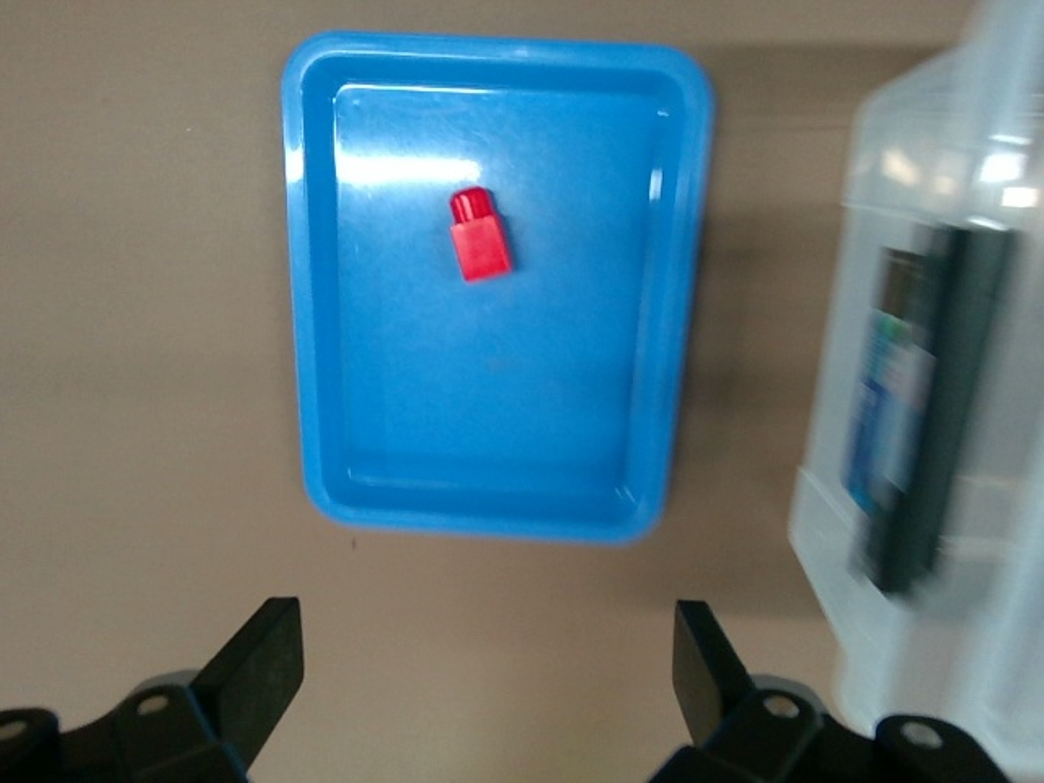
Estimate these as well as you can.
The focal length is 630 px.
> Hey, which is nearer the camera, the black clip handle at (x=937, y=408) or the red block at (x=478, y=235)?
the black clip handle
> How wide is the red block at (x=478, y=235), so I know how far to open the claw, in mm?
34 mm
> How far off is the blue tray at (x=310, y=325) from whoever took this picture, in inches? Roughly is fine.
17 in
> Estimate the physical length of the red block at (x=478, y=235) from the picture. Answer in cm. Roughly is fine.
6 cm
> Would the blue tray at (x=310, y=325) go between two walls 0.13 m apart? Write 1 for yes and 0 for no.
0
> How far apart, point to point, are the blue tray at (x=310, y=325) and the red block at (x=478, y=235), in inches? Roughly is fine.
5 in
